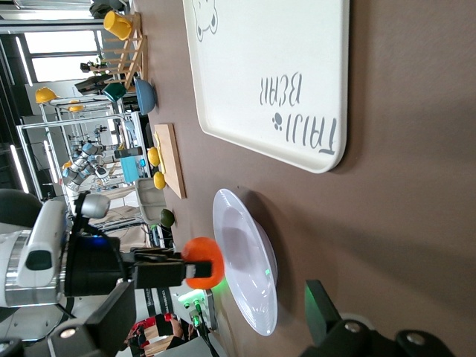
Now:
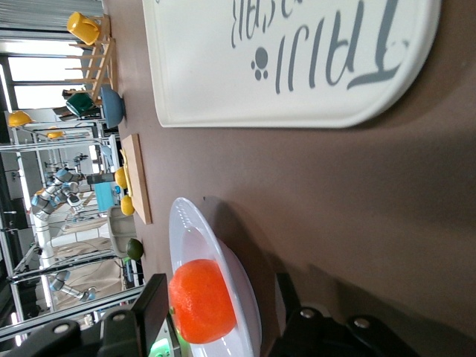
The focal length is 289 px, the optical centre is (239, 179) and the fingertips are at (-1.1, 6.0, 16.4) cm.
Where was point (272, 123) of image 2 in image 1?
[284, 159]
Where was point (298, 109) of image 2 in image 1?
[297, 154]
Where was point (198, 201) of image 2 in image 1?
[233, 188]
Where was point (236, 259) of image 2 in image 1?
[262, 230]
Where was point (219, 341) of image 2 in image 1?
[247, 276]
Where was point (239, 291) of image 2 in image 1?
[264, 246]
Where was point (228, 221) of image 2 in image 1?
[256, 204]
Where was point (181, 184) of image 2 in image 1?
[218, 174]
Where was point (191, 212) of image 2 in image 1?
[233, 199]
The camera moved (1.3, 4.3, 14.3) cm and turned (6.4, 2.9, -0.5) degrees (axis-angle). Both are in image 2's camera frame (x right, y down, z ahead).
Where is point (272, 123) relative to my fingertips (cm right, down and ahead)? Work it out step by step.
Same point in image 1: (284, 159)
Lens distortion: small
Corrected for the turn = (284, 159) rotated by (-6.4, -2.9, 0.5) degrees = (269, 192)
Shift in y = 192 - 123 = 69 px
Pixels from centre = 192 - 179 = 13 px
Depth = (focal length * move down - pixels from centre * move ahead) / shift = (289 * 4.3 - 13 * 14.3) / 69 = (1242.7 - 185.9) / 69 = 1056.8 / 69 = 15.3 cm
Right of the camera = (x - centre x) * depth / focal length = (272 - 239) * 15.3 / 289 = 1.7 cm
Down from the camera = (y - centre y) * depth / focal length = (123 - 179) * 15.3 / 289 = -3.0 cm
From the fingertips = (right, down, depth) - fingertips = (1.7, -3.0, 15.3) - (-1.1, 6.0, 16.4) = (2.8, -9.0, -1.1) cm
Between the fingers? no
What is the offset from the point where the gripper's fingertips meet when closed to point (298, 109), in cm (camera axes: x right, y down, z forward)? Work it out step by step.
Same point in image 1: (297, 154)
Lens distortion: small
Corrected for the turn = (297, 154) rotated by (-6.4, -2.9, 0.5) degrees = (282, 187)
Shift in y = 187 - 109 = 78 px
Pixels from centre = 187 - 179 = 8 px
Depth = (focal length * move down - pixels from centre * move ahead) / shift = (289 * 4.3 - 8 * 14.3) / 78 = (1242.7 - 114.4) / 78 = 1128.3 / 78 = 14.5 cm
Right of the camera = (x - centre x) * depth / focal length = (298 - 239) * 14.5 / 289 = 3.0 cm
Down from the camera = (y - centre y) * depth / focal length = (109 - 179) * 14.5 / 289 = -3.5 cm
From the fingertips = (right, down, depth) - fingertips = (3.0, -3.5, 14.5) - (-1.1, 6.0, 16.4) = (4.1, -9.5, -1.9) cm
Between the fingers? no
